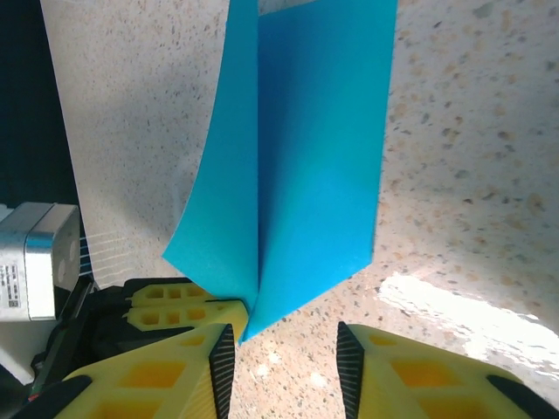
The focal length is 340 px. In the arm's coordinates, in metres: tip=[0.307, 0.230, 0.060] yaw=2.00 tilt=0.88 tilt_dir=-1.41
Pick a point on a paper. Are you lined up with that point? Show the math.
Paper: pixel (325, 50)
Where the gripper would land if lowered straight down: (395, 281)
Error right in the picture ≈ -0.034 m
Error up in the picture ≈ 0.084 m
Picture right, in the arm's axes = (cos(yaw), sin(yaw)) = (cos(2.00), sin(2.00)) = (-0.416, 0.909)
Picture up, in the arm's axes = (-sin(yaw), cos(yaw)) = (-0.909, -0.416)
Move = error right · picture right + error up · picture up = -0.034 · (-0.416, 0.909) + 0.084 · (-0.909, -0.416) = (-0.062, -0.066) m
Goal = tip + move = (0.307, 0.230) + (-0.062, -0.066) = (0.245, 0.164) m
Length of the move = √((-0.062)² + (-0.066)²) = 0.091 m
Lined up (within 0.02 m)? 0.091 ≥ 0.02, so no
